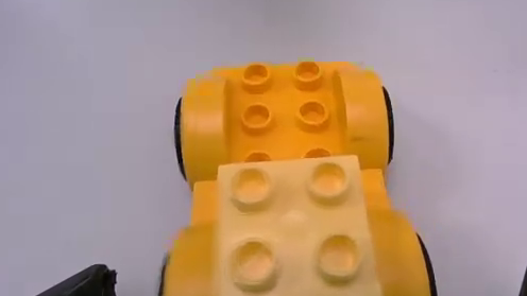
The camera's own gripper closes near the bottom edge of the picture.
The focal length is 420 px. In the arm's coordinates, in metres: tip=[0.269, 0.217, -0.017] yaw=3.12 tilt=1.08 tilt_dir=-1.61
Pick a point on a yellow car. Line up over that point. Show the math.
Yellow car: at (282, 123)
Going straight down, the gripper lands at: (318, 286)
Gap right in the image ≈ -0.011 m
Gap up in the image ≈ 0.047 m
Image right, in the arm's axes = (cos(yaw), sin(yaw)) = (cos(3.12), sin(3.12)) = (-1.000, 0.022)
Image up, in the arm's axes = (-sin(yaw), cos(yaw)) = (-0.022, -1.000)
Move = gap right × image right + gap up × image up = -0.011 × (-1.000, 0.022) + 0.047 × (-0.022, -1.000) = (0.010, -0.047) m
Goal = tip + move = (0.269, 0.217) + (0.010, -0.047) = (0.279, 0.170) m
Distance to move = √(0.010² + (-0.047)²) = 0.048 m
Lined up already (within 0.02 m)? 0.048 ≥ 0.02, so no
